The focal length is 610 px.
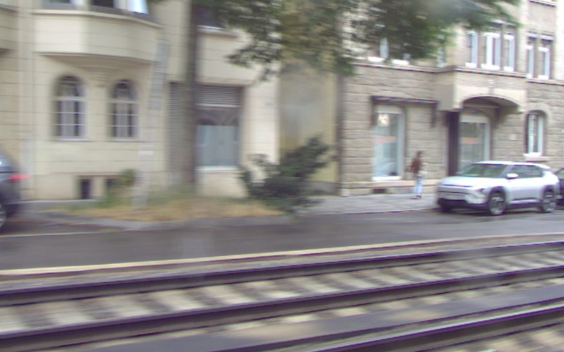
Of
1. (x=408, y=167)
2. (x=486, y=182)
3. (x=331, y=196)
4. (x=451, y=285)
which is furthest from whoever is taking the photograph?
(x=408, y=167)

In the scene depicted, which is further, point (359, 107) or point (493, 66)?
point (493, 66)

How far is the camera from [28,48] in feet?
48.8

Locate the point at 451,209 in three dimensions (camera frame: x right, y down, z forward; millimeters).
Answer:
(4962, 944, 19452)

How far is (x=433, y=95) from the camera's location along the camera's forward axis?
24825 millimetres

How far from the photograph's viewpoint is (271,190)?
15327 mm

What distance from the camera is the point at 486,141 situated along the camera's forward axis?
27.5 metres

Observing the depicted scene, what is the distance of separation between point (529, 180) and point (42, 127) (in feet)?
48.7

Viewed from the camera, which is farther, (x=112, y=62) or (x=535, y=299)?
(x=112, y=62)

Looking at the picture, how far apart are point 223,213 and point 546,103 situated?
21.7 metres

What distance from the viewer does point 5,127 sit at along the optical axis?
14.6 metres

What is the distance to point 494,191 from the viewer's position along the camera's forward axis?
1938 cm

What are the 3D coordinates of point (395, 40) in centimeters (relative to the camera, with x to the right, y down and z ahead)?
(253, -299, 1460)

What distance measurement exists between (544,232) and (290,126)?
12.3 meters

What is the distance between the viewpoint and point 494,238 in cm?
1232

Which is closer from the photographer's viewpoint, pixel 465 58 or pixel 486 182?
pixel 486 182

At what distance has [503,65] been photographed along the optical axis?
26.4 metres

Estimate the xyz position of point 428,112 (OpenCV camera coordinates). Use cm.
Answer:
(550, -238, 2484)

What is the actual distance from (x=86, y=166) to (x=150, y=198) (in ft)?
12.6

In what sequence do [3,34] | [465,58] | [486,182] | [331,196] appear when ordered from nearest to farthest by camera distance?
[3,34] < [486,182] < [331,196] < [465,58]

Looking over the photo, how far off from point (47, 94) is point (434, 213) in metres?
10.9

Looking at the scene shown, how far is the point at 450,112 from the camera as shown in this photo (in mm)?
26367

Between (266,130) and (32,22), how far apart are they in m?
8.03
